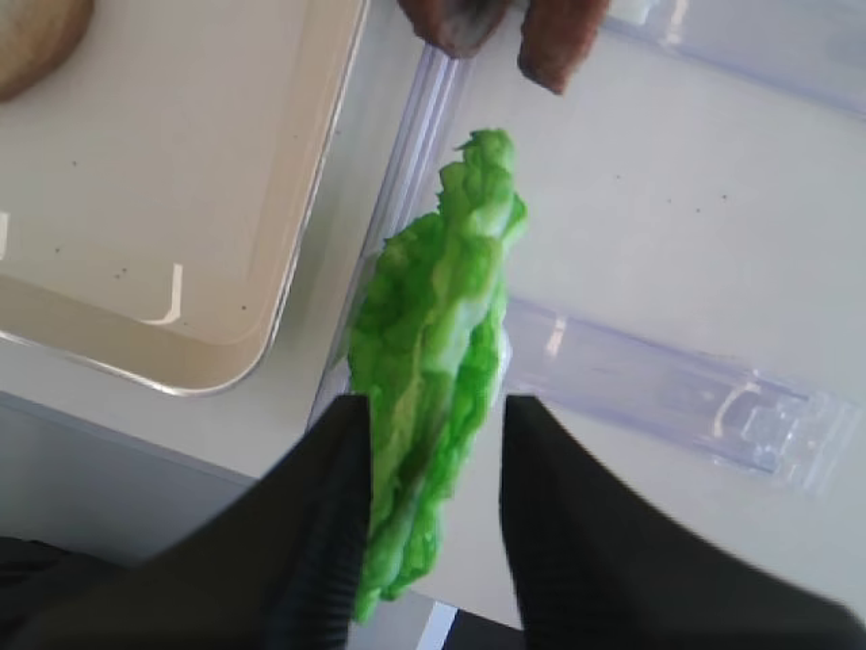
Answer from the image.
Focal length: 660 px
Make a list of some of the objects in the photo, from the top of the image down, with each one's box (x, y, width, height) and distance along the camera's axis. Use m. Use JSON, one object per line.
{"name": "beige tray", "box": [0, 0, 365, 394], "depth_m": 0.237}
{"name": "brown food piece", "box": [518, 0, 92, 95], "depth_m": 0.142}
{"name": "brown food piece", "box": [0, 0, 95, 102], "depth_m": 0.210}
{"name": "clear plastic container", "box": [606, 0, 260, 115], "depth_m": 0.211}
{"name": "clear plastic container", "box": [341, 11, 525, 479], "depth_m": 0.232}

